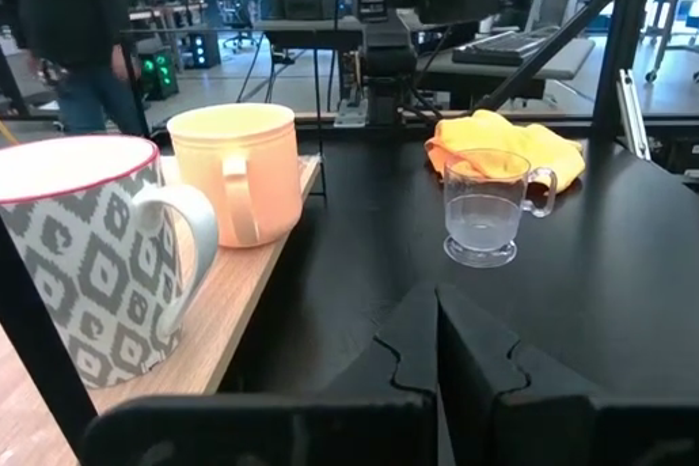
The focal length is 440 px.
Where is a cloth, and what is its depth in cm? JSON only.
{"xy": [482, 131], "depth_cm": 58.7}
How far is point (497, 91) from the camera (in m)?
0.720
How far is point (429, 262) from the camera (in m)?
0.393
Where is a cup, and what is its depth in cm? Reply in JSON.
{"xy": [479, 226], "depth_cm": 39.0}
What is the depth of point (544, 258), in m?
0.397
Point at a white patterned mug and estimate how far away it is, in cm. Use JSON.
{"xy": [84, 199], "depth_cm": 15.0}
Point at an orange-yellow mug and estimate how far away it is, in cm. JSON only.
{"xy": [235, 143], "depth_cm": 27.4}
